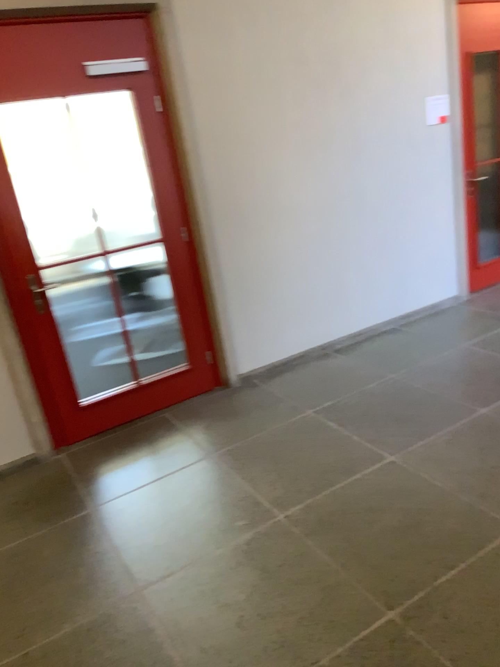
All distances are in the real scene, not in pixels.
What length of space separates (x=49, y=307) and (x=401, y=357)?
236cm

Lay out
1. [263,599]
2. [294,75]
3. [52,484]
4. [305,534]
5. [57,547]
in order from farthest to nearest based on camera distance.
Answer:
[294,75], [52,484], [57,547], [305,534], [263,599]

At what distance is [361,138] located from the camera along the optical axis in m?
4.07

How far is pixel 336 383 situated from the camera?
12.1ft

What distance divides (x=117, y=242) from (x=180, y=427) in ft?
3.92

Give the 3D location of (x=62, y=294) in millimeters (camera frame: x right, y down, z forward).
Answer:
(-1088, -186, 3221)

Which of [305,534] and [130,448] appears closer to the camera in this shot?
[305,534]

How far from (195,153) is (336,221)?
3.98 feet

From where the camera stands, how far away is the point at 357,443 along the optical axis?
294cm

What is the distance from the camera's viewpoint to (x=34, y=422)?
3283 mm

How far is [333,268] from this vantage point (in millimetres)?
4168

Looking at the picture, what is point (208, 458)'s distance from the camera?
3.03m

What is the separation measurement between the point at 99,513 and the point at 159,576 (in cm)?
59

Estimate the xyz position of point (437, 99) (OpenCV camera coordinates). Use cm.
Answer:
(144, -173, 421)

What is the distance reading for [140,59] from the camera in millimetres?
3170

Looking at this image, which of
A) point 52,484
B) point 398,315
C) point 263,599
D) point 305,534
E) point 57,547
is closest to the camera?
point 263,599

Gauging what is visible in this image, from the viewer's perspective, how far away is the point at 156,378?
12.1 ft

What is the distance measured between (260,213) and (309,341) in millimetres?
1062

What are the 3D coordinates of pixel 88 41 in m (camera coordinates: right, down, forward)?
(-0.89, -1.57, 3.05)

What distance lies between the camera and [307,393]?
3600mm

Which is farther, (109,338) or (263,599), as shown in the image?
(109,338)

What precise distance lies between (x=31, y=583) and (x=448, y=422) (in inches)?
85.7

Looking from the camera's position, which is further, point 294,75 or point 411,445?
point 294,75
